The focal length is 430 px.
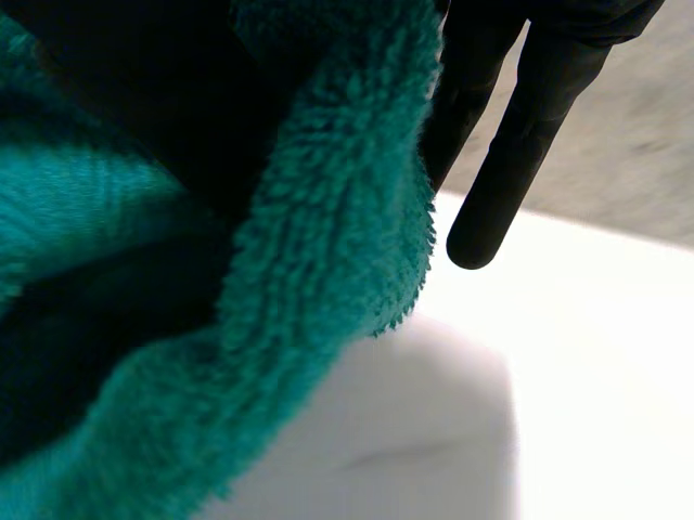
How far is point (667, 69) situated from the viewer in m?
0.48

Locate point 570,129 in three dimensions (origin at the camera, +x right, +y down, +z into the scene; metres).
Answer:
(0.286, -0.160, 0.534)

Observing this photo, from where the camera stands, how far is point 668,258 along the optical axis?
1.494ft

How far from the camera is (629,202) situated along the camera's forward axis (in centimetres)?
53.7

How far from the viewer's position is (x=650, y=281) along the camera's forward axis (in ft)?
1.18

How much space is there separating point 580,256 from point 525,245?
2.12 inches

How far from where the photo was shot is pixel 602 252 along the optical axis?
0.42 metres

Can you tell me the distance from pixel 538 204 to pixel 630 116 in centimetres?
14.4

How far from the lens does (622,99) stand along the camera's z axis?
50.7cm

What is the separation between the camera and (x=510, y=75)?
1.753 feet

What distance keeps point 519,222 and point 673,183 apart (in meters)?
0.21

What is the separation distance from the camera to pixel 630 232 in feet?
1.79

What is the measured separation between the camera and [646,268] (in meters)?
0.40

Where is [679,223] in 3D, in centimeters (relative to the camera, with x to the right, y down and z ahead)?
(41.9, -4.1, 52.7)

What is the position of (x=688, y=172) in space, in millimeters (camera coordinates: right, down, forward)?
(414, -101, 508)
